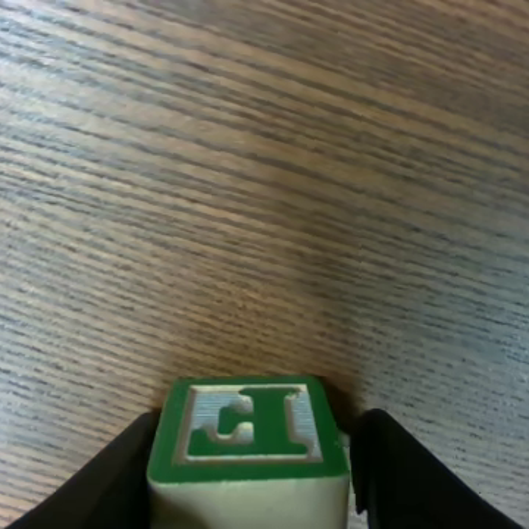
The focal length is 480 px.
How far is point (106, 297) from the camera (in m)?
0.090
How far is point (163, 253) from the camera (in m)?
0.089
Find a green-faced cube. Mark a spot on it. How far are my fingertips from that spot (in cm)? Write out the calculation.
Where the fingertips would meet: at (264, 434), depth ≈ 9.5 cm
Green-faced cube: at (249, 469), depth ≈ 7.2 cm
Ahead = object depth − fingertip depth = 7.2 − 9.5 = -2.3 cm
Right of the fingertips ≈ -0.2 cm
Down from the fingertips ≈ -0.3 cm
Total distance = √(ahead² + right² + down²) = √((-2.3)² + (-0.2)² + (-0.3)²) = 2.3 cm
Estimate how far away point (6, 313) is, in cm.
9.0
